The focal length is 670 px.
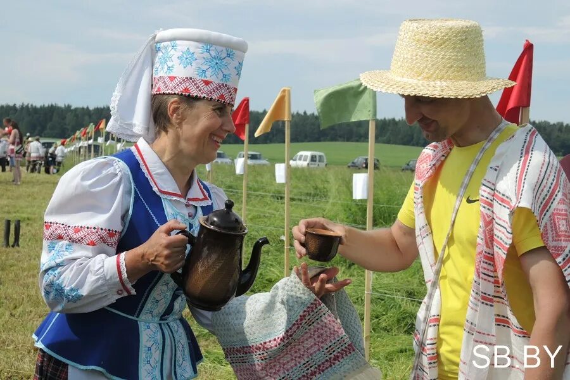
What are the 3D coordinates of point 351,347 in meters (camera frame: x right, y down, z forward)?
(0.23, 0.55, 2.33)

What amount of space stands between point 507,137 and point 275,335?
1016 millimetres

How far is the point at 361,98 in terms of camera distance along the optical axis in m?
5.16

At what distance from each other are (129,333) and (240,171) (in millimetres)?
6496

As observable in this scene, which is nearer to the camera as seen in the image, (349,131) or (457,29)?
(457,29)

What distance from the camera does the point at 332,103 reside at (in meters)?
5.18

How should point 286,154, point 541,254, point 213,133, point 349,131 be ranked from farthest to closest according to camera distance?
point 349,131
point 286,154
point 213,133
point 541,254

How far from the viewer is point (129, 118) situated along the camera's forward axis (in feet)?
7.76

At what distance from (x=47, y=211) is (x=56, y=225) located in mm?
55

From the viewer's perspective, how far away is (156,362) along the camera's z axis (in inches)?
86.1

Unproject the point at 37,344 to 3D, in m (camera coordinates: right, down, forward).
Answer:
(-0.79, 0.50, 2.16)

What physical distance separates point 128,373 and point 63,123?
2656 inches

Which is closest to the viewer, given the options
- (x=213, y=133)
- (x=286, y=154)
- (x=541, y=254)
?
(x=541, y=254)

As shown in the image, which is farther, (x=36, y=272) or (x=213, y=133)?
(x=36, y=272)

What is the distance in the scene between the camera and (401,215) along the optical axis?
2602 mm

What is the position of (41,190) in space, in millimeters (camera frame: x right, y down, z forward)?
(-6385, 8, 17656)

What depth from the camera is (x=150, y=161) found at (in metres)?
2.29

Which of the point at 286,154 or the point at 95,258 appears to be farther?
the point at 286,154

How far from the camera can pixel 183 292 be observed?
2.19 metres

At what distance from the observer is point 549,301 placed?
1.94 m

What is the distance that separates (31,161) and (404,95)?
1010 inches

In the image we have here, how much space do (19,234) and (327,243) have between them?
25.1 feet

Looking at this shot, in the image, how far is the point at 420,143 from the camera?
50719mm
